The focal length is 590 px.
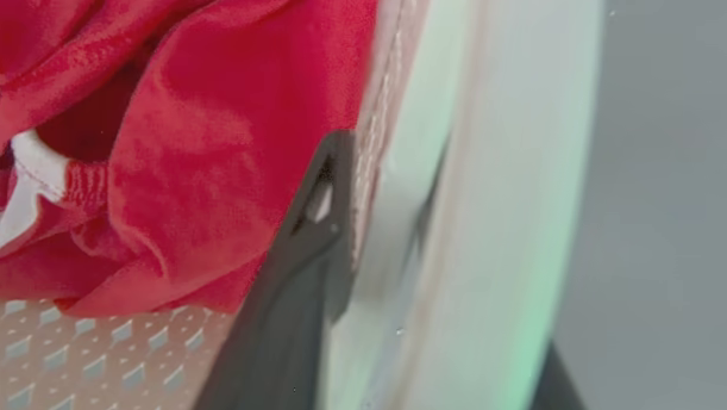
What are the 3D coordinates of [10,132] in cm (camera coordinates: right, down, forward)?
(-10.3, -2.1, 17.2)

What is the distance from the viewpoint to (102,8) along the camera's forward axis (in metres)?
0.163

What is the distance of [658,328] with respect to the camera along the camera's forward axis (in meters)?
0.250

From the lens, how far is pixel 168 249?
173 mm

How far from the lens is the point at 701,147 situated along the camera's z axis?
0.224m

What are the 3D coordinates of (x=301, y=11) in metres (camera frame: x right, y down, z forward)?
(-0.018, -0.055, 0.163)

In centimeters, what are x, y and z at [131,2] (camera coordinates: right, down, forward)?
(-6.6, -5.7, 16.1)

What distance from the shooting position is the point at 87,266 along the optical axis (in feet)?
0.636

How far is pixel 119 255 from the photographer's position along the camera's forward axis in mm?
185

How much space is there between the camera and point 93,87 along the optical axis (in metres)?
0.170

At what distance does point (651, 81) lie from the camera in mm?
218

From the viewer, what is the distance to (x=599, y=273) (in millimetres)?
245
